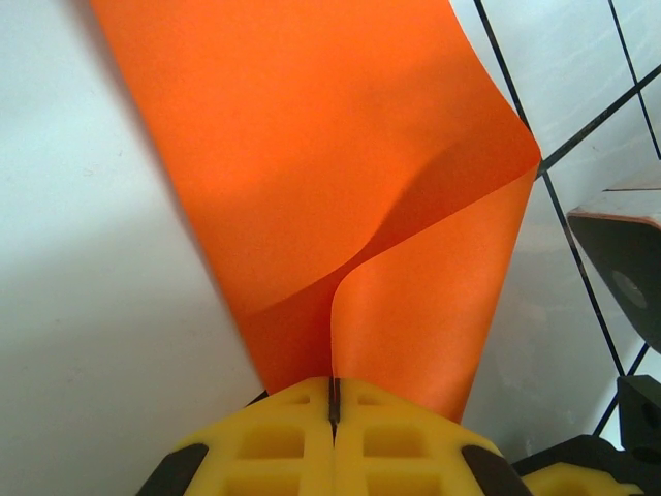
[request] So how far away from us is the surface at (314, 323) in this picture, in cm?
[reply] 9.5 centimetres
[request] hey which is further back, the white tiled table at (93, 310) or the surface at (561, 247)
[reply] the surface at (561, 247)
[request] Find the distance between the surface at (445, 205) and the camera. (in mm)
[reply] 119 millimetres
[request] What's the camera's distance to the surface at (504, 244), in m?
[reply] 0.130 metres
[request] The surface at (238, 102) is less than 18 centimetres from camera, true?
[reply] yep
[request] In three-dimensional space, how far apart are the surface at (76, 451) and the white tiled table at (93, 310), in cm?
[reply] 2.4 centimetres
